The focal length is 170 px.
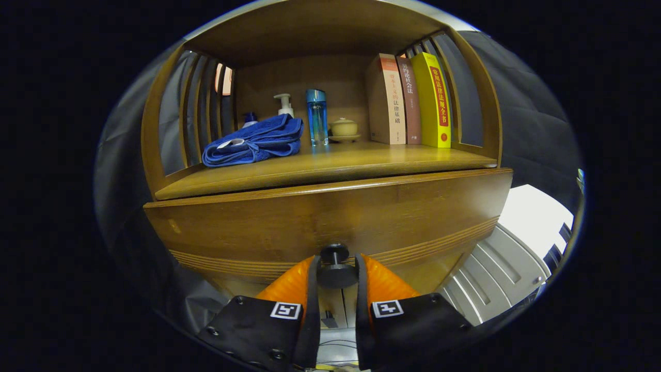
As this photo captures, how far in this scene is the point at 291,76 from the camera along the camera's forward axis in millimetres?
393

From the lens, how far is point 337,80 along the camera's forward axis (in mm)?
417

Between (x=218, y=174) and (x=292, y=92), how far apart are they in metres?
0.39

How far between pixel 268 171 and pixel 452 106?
0.37 metres

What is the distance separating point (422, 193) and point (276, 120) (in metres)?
0.30

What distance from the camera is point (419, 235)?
17.0 centimetres

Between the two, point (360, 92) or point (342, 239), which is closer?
point (342, 239)

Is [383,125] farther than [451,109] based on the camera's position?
Yes

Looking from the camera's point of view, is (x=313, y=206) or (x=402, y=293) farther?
(x=313, y=206)

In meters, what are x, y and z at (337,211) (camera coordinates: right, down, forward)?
(0.002, 0.018, 0.146)

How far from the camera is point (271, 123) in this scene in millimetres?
284

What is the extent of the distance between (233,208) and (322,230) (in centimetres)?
8.7

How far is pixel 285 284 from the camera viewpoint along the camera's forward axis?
9.6cm

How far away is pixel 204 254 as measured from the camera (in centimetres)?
15.6

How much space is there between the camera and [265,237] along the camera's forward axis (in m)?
0.15

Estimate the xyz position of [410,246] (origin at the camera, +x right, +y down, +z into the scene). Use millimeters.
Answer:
(87, 71, 173)

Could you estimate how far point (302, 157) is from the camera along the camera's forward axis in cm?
24.5

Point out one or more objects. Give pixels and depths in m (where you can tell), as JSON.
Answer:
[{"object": "tall blue bottle", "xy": [317, 117], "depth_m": 0.412}, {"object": "white pump bottle", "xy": [284, 105], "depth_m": 0.406}, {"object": "folded blue towel", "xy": [253, 142], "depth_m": 0.237}, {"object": "drawer knob", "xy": [336, 265]}, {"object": "saucer", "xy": [345, 138], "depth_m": 0.415}]
